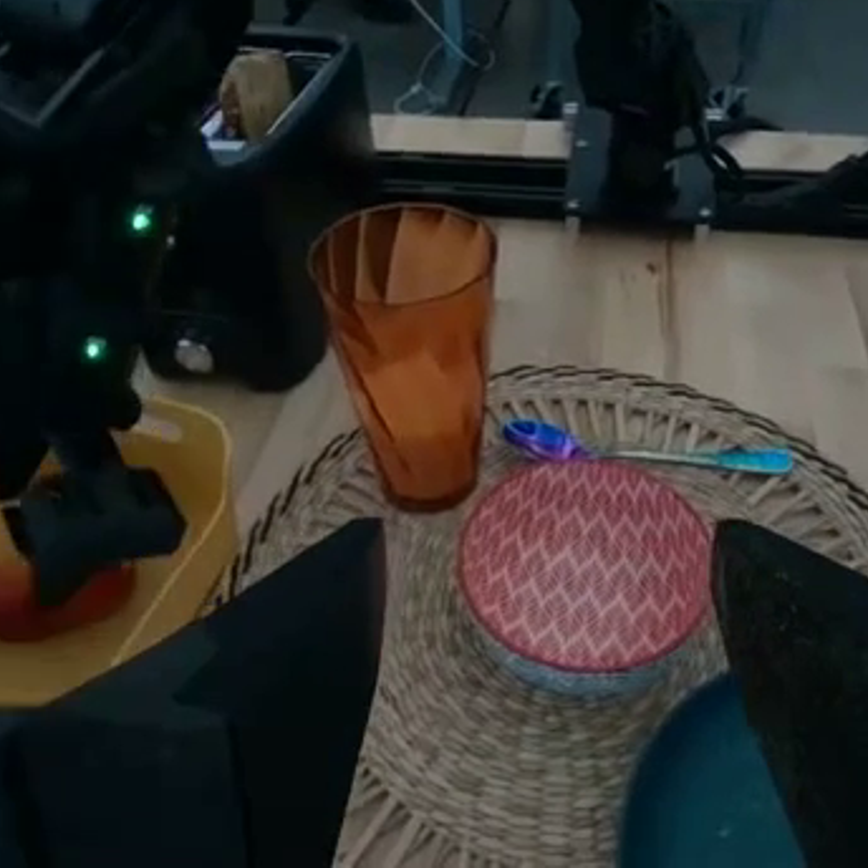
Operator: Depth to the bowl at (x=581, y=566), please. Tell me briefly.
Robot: It's roughly 38.3 cm from the lens.
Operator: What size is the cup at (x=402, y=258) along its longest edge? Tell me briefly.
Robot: 17.0 cm.
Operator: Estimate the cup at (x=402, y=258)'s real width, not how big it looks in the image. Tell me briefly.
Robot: Around 7.3 cm, I'd say.
